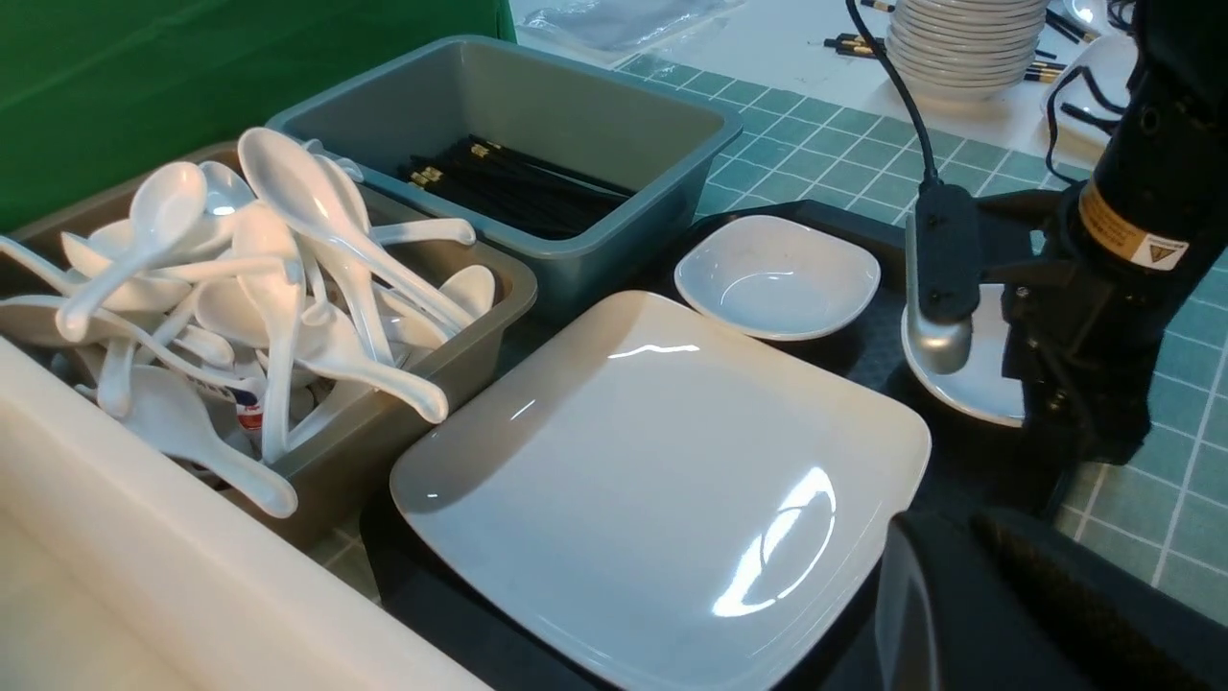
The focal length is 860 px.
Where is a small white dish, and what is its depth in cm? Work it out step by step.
Pixel: (773, 276)
Edge pixels: (693, 248), (860, 312)
Apparent span = sqrt((860 - 693)^2 + (312 - 248)^2) = 179 px
True span: about 12.9 cm
Distance = focal length * true span / apparent span = 860 * 12.9 / 179 = 62.0 cm
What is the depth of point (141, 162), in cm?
60.3
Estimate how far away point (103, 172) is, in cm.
58.4
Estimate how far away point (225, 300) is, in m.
0.489
